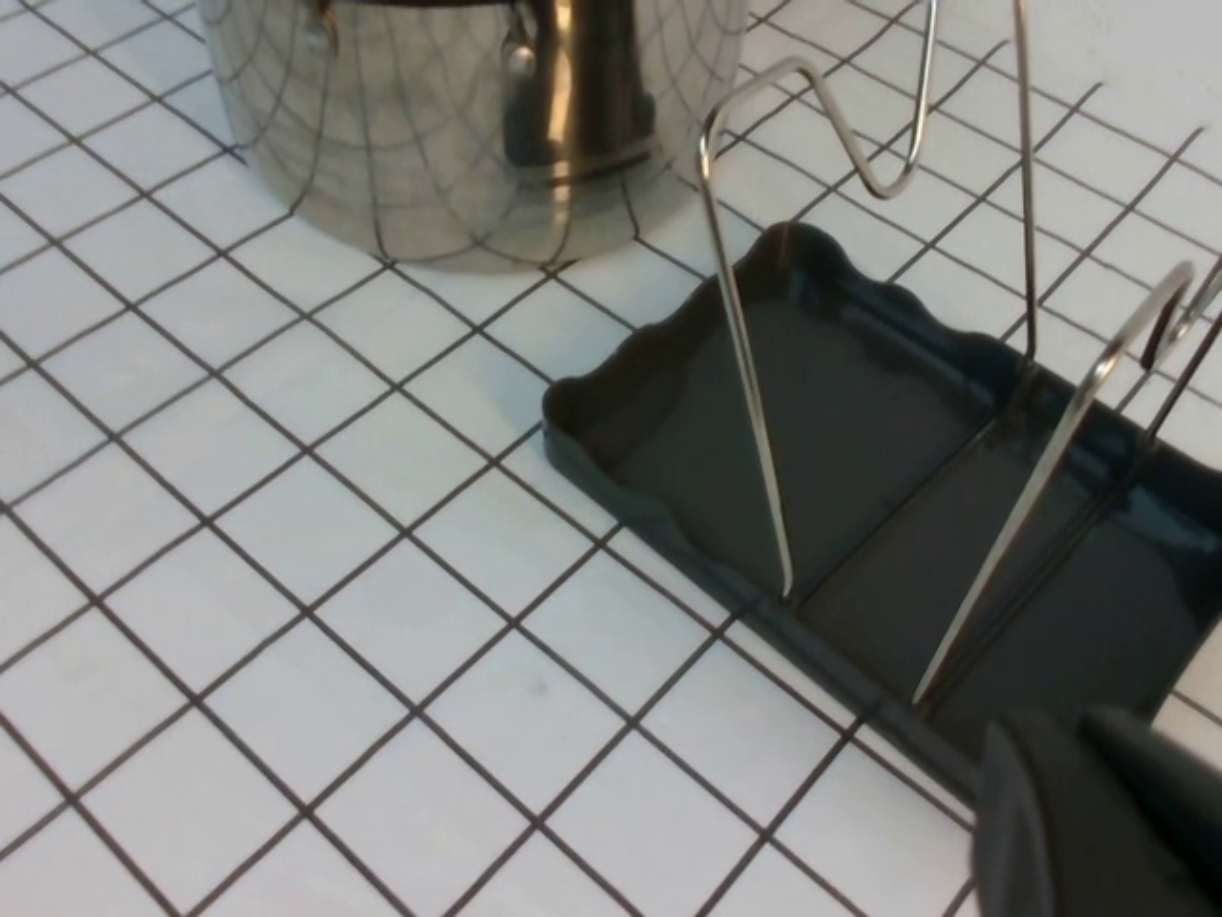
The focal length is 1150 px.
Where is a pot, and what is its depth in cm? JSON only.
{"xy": [440, 134], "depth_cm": 38.5}
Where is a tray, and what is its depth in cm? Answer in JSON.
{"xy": [671, 428], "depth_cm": 40.3}
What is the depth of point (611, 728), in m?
0.337
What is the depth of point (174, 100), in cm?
49.4
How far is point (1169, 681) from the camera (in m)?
0.354
